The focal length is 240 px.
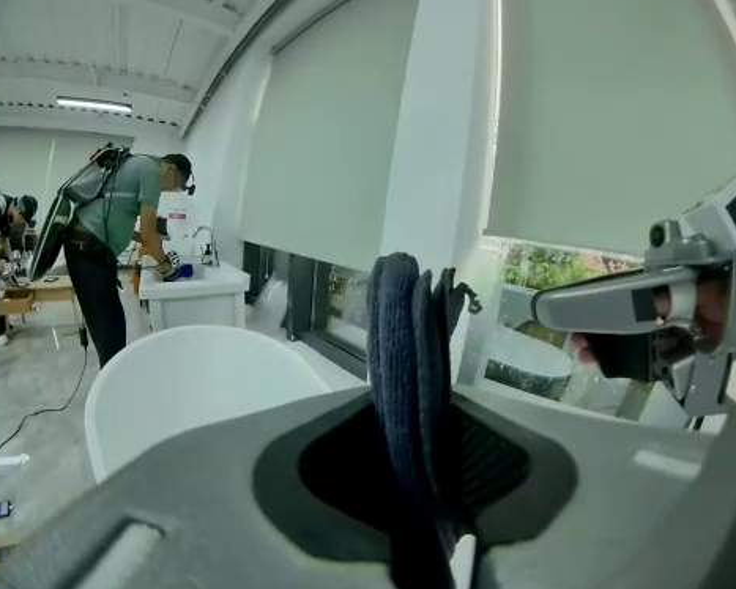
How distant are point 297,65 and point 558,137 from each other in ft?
5.567

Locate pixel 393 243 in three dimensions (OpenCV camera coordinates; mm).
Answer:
(59, -125, 564)

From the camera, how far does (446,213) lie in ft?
1.514

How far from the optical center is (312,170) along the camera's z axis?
3.417 feet

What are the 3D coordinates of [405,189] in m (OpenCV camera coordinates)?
(0.085, -0.250, 0.525)

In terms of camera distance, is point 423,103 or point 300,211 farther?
point 300,211

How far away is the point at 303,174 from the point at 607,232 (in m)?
1.223

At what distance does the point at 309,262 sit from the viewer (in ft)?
4.428

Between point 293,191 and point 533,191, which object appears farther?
point 293,191

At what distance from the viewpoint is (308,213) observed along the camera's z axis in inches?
42.30

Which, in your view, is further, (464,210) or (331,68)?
(331,68)

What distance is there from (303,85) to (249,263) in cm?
127.8

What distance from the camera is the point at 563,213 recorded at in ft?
1.353

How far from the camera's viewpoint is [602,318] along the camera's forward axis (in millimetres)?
105

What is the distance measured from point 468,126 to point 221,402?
1.132 metres

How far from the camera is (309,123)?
106.0 centimetres

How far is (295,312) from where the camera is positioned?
1.352 metres
